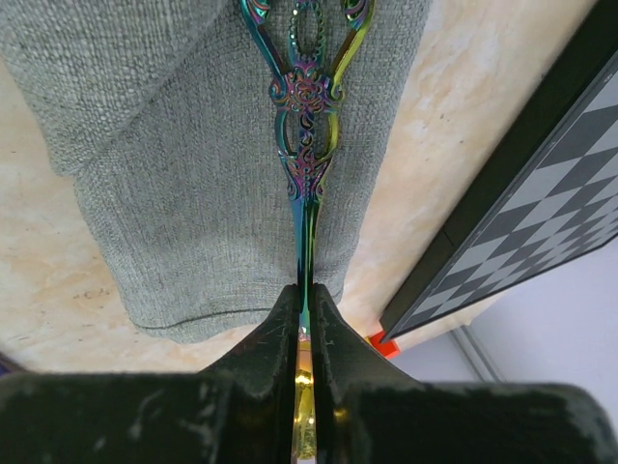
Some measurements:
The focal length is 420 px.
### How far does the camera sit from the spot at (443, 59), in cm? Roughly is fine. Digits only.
14

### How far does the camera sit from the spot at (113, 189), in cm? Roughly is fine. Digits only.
10

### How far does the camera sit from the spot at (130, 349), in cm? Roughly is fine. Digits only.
22

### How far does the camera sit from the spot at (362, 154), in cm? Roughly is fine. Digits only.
12

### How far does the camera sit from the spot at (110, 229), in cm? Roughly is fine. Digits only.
11

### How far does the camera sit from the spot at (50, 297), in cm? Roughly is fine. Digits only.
16

